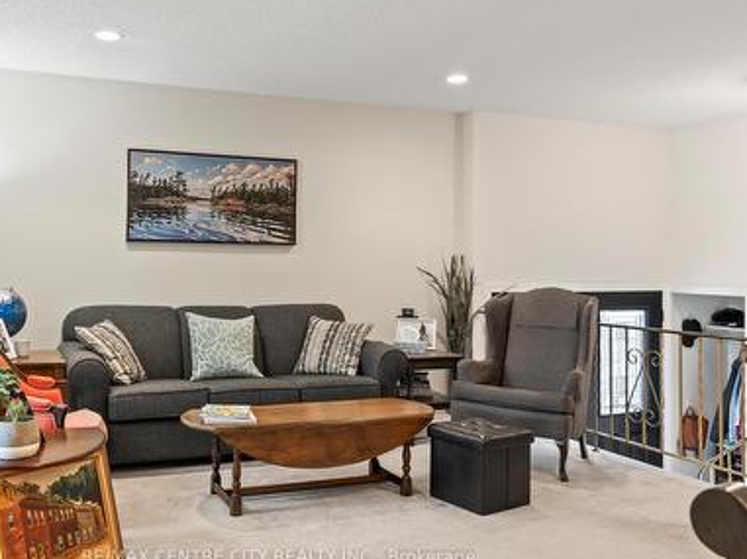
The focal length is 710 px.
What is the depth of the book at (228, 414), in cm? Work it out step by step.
Edge pixels: (199, 414), (254, 414)
True size ≈ 25.5 cm
Size in the image = 254 − 199 = 55 px
Depth = focal length × true size / size in the image = 710 × 25.5 / 55 = 329.2 cm
